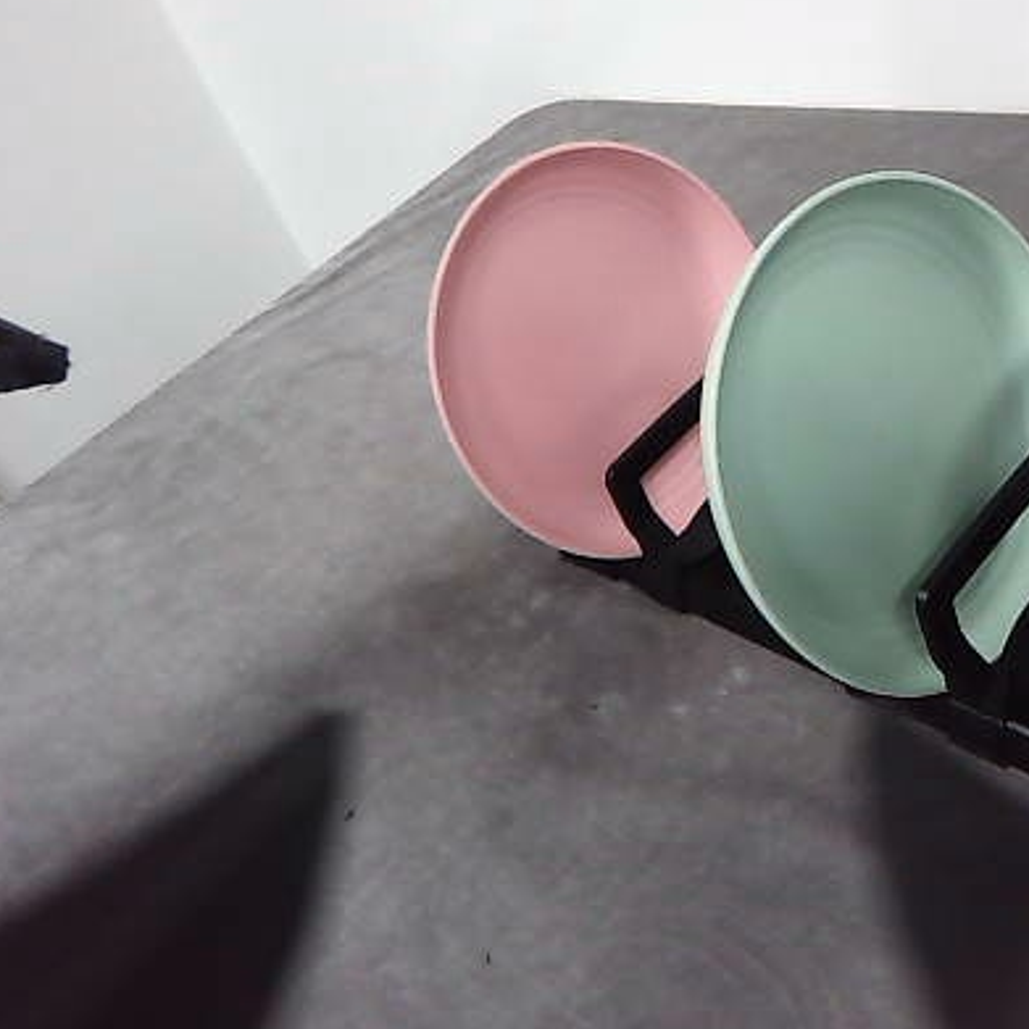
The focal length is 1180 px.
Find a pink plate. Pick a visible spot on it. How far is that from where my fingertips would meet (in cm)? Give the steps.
Where the fingertips would meet: at (606, 744), depth ≈ 12.3 cm
Pink plate: at (577, 335), depth ≈ 59.3 cm
Ahead = object depth - fingertip depth = 59.3 - 12.3 = 47.0 cm
Right of the fingertips ≈ -1.1 cm
Down from the fingertips ≈ -9.2 cm
Total distance = √(ahead² + right² + down²) = √(47.0² + (-1.1)² + (-9.2)²) = 47.9 cm
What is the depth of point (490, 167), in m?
1.07
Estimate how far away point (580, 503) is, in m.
0.57
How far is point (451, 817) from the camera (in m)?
0.52
